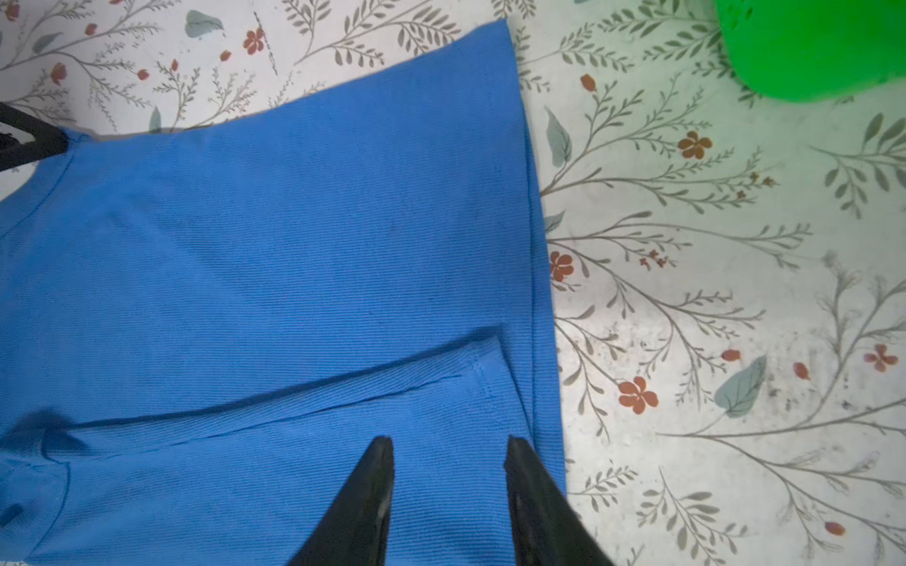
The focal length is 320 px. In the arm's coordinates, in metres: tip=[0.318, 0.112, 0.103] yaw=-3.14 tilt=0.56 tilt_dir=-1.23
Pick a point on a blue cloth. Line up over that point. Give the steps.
Blue cloth: pixel (275, 287)
Spot straight below the gripper: (477, 379)
Error right in the image ≈ -0.126 m
Error up in the image ≈ 0.049 m
Image right, in the arm's axes = (cos(yaw), sin(yaw)) = (cos(-3.14), sin(-3.14)) = (-1.000, -0.002)
Image up, in the arm's axes = (-sin(yaw), cos(yaw)) = (0.002, -1.000)
Move = error right * image right + error up * image up = -0.126 * (-1.000, -0.002) + 0.049 * (0.002, -1.000) = (0.126, -0.049) m
Target = tip + move = (0.318, 0.112) + (0.126, -0.049) = (0.444, 0.063) m
Length of the move = sqrt(0.126^2 + (-0.049)^2) = 0.135 m
Lined up to begin with (within 0.02 m)? 0.135 >= 0.02, so no
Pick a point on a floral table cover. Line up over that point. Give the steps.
Floral table cover: pixel (725, 201)
Spot straight below the gripper: (477, 379)
Error right in the image ≈ 0.128 m
Error up in the image ≈ 0.090 m
Image right, in the arm's axes = (cos(yaw), sin(yaw)) = (cos(-3.14), sin(-3.14)) = (-1.000, -0.002)
Image up, in the arm's axes = (-sin(yaw), cos(yaw)) = (0.002, -1.000)
Move = error right * image right + error up * image up = 0.128 * (-1.000, -0.002) + 0.090 * (0.002, -1.000) = (-0.128, -0.090) m
Target = tip + move = (0.318, 0.112) + (-0.128, -0.090) = (0.190, 0.022) m
Length of the move = sqrt((-0.128)^2 + (-0.090)^2) = 0.156 m
Lined up to begin with (within 0.02 m)? 0.156 >= 0.02, so no
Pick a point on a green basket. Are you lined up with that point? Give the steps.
Green basket: pixel (807, 50)
Spot straight below the gripper: (477, 379)
Error right in the image ≈ 0.132 m
Error up in the image ≈ 0.133 m
Image right, in the arm's axes = (cos(yaw), sin(yaw)) = (cos(-3.14), sin(-3.14)) = (-1.000, -0.002)
Image up, in the arm's axes = (-sin(yaw), cos(yaw)) = (0.002, -1.000)
Move = error right * image right + error up * image up = 0.132 * (-1.000, -0.002) + 0.133 * (0.002, -1.000) = (-0.132, -0.133) m
Target = tip + move = (0.318, 0.112) + (-0.132, -0.133) = (0.186, -0.021) m
Length of the move = sqrt((-0.132)^2 + (-0.133)^2) = 0.187 m
Lined up (within 0.02 m)? 0.187 >= 0.02, so no
